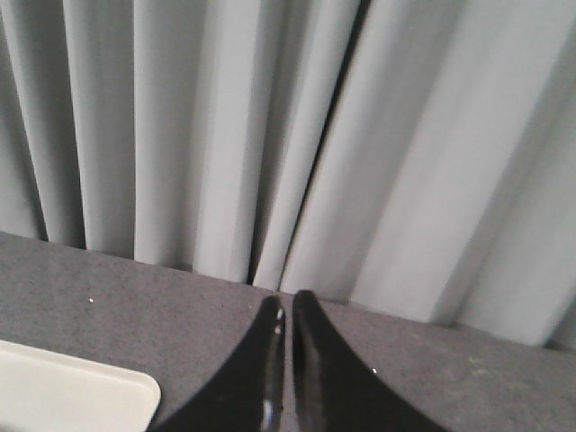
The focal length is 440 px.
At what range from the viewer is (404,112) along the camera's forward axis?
57.1cm

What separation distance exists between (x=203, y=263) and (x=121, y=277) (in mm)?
125

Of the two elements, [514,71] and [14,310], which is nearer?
[514,71]

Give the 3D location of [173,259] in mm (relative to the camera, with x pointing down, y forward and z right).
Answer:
(89, 732, -185)

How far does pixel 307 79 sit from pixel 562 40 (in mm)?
274

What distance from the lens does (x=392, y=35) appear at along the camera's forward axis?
501 mm

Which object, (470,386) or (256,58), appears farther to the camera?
(470,386)

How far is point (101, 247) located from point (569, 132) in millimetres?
697

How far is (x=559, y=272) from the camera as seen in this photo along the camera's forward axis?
2.031ft

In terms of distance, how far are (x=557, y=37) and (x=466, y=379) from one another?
435 mm

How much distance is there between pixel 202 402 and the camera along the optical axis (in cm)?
6.8

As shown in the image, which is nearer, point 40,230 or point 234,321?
point 234,321

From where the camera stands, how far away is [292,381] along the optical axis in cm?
10.7

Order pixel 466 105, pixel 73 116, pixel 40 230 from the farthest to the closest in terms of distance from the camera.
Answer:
pixel 40 230, pixel 73 116, pixel 466 105

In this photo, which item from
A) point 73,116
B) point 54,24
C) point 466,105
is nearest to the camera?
point 466,105

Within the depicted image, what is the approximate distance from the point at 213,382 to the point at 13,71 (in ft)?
2.259

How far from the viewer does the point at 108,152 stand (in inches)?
25.66

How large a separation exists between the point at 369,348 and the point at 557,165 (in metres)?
0.346

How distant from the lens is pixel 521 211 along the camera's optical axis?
61.5cm

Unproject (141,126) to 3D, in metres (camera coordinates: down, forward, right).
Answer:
(-0.105, 0.593, -0.191)

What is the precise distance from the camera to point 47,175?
66.8cm

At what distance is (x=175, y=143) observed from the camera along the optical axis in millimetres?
624

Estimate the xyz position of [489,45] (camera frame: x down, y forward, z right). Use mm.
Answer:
(-182, 509, 232)
